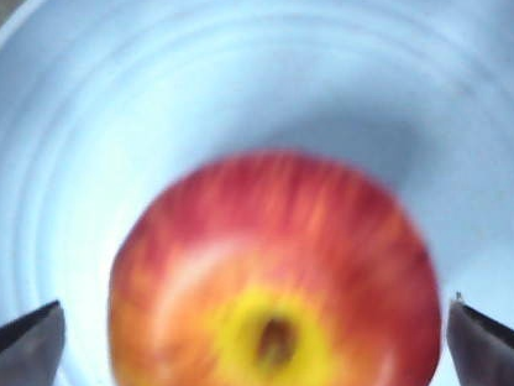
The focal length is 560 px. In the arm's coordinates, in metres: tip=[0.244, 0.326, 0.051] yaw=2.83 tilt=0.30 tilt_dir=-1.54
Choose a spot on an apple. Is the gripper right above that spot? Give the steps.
Apple: pixel (273, 303)
Going straight down, the gripper lands at: (262, 316)
Gap right in the picture ≈ 0.004 m
Gap up in the picture ≈ 0.009 m
Picture right, in the arm's axes = (cos(yaw), sin(yaw)) = (cos(2.83), sin(2.83)) = (-0.952, 0.307)
Picture up, in the arm's axes = (-sin(yaw), cos(yaw)) = (-0.307, -0.952)
Move = gap right × picture right + gap up × picture up = 0.004 × (-0.952, 0.307) + 0.009 × (-0.307, -0.952) = (-0.007, -0.007) m
New position = tip + move = (0.244, 0.326) + (-0.007, -0.007) = (0.237, 0.319) m
Length of the move = √((-0.007)² + (-0.007)²) = 0.010 m
Lined up (within 0.02 m)? 0.010 < 0.02, so yes
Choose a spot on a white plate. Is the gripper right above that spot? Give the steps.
White plate: pixel (378, 42)
Going straight down, the gripper lands at: (262, 316)
Gap right in the picture ≈ 0.028 m
Gap up in the picture ≈ 0.070 m
Picture right, in the arm's axes = (cos(yaw), sin(yaw)) = (cos(2.83), sin(2.83)) = (-0.952, 0.307)
Picture up, in the arm's axes = (-sin(yaw), cos(yaw)) = (-0.307, -0.952)
Move = gap right × picture right + gap up × picture up = 0.028 × (-0.952, 0.307) + 0.070 × (-0.307, -0.952) = (-0.048, -0.058) m
New position = tip + move = (0.244, 0.326) + (-0.048, -0.058) = (0.196, 0.268) m
Length of the move = √((-0.048)² + (-0.058)²) = 0.075 m
Lined up (within 0.02 m)? 0.075 ≥ 0.02, so no
